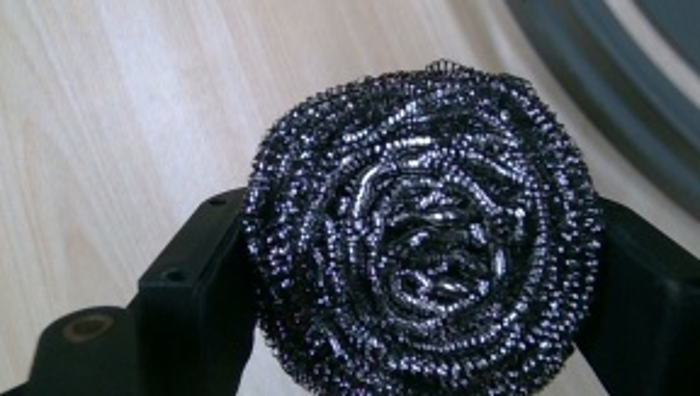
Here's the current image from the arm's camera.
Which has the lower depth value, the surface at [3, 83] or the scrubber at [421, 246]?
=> the scrubber at [421, 246]
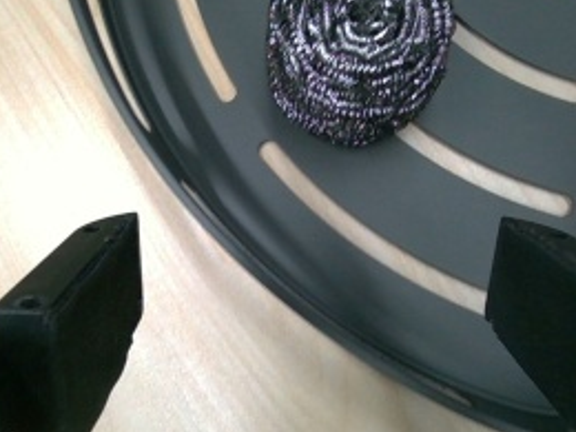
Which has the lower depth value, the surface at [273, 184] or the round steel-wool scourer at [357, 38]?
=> the round steel-wool scourer at [357, 38]
